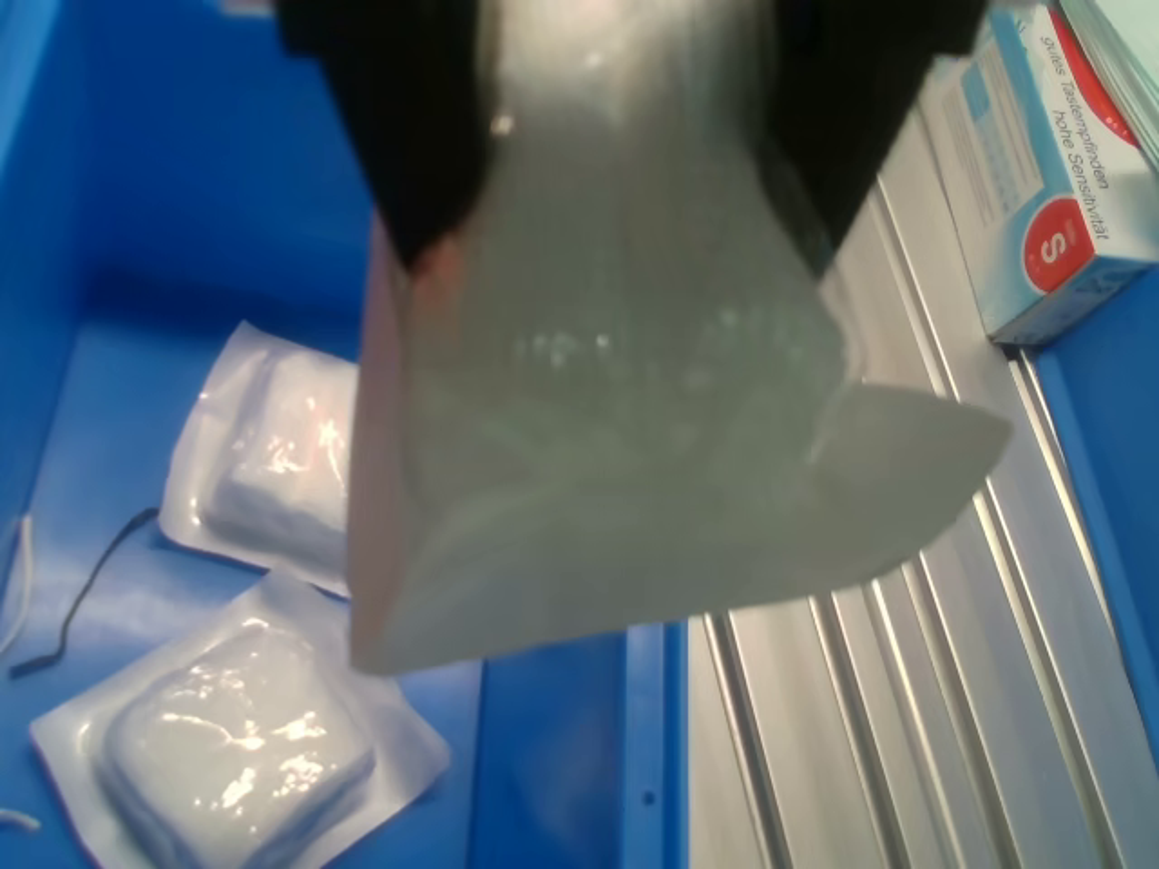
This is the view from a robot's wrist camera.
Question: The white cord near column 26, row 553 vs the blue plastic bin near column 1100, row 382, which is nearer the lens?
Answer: the white cord

